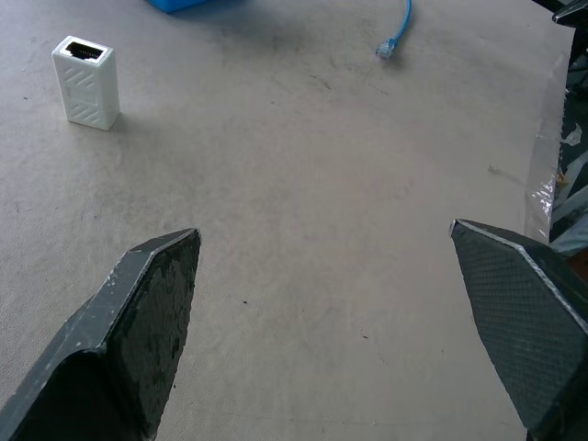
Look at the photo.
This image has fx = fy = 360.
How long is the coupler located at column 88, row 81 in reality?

about 4.2 centimeters

